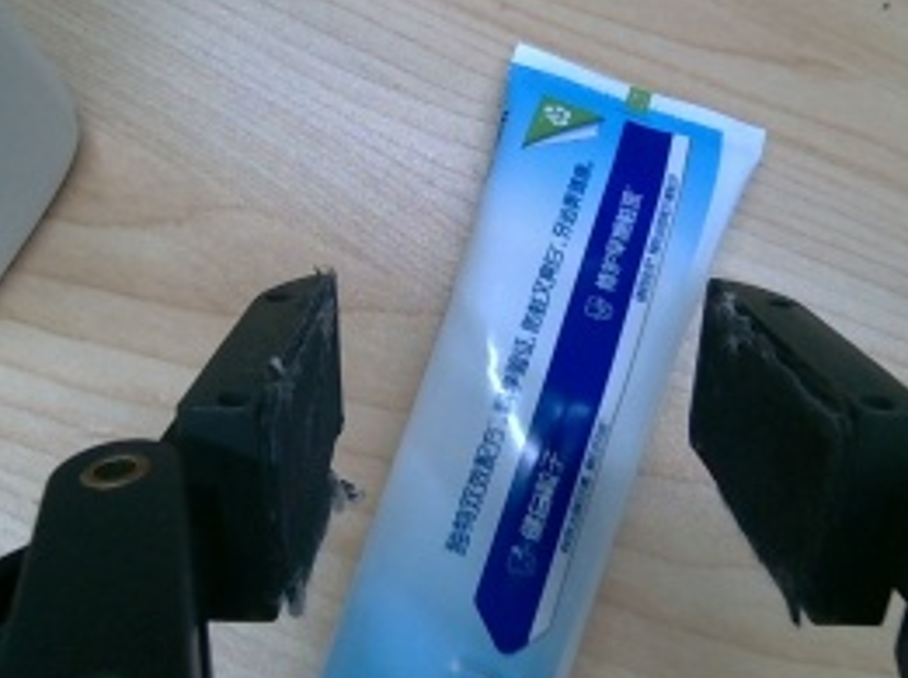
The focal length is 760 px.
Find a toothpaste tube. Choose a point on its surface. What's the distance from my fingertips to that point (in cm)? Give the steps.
Where the fingertips would meet: pixel (517, 353), depth ≈ 11.2 cm
Toothpaste tube: pixel (620, 172), depth ≈ 15.4 cm
Forward = object depth − fingertip depth = 15.4 − 11.2 = 4.2 cm
Right of the fingertips ≈ 2.4 cm
Down from the fingertips ≈ -3.4 cm
Distance = √(forward² + right² + down²) = √(4.2² + 2.4² + (-3.4)²) = 5.9 cm
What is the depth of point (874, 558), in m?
0.075
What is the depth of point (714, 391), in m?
0.101
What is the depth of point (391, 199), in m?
0.167
